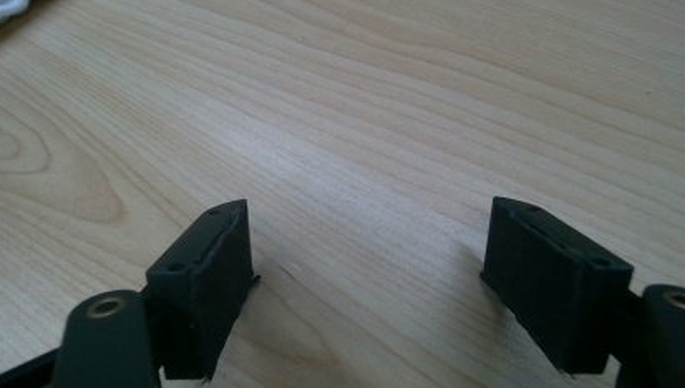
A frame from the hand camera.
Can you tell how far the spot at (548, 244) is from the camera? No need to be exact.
approximately 0.07 m

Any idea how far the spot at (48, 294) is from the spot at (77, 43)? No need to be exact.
approximately 0.11 m

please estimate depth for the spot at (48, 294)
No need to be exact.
approximately 0.10 m

